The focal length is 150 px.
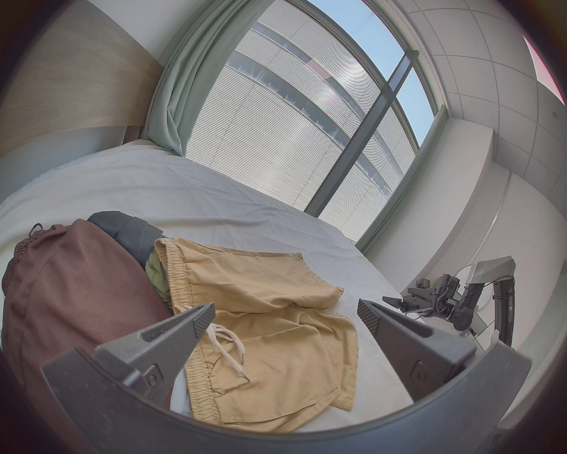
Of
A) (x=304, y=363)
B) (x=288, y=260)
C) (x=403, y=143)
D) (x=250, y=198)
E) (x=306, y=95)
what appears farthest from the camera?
(x=403, y=143)

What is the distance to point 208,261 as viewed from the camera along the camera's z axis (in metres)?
0.243

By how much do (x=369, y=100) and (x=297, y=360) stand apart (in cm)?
200.5

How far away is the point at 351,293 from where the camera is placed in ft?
1.823

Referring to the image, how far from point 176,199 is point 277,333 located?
0.477 m

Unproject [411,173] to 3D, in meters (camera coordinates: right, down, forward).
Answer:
(1.685, -0.701, 1.573)

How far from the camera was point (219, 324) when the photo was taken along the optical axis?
0.649 ft

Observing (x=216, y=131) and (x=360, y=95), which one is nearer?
(x=216, y=131)

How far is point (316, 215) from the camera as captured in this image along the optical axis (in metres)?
1.542

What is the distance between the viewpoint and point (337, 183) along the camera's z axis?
1.421 meters

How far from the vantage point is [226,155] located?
3.397ft

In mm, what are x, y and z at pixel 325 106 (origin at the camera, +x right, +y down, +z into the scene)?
(365, -1055, 1092)

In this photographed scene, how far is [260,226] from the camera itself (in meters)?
0.628

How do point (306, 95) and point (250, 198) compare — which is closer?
point (250, 198)

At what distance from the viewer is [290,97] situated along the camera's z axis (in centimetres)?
96.4

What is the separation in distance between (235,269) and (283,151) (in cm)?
112.7

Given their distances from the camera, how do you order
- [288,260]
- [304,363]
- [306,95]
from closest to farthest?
[304,363]
[288,260]
[306,95]

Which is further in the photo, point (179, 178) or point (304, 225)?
point (304, 225)

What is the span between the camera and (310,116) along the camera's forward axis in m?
1.108

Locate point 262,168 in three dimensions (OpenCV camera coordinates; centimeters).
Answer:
(-17.4, -48.2, 120.0)

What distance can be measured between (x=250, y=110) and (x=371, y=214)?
5.925 ft

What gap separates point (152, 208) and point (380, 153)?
77.99 inches

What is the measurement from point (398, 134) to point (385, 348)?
7.362 feet
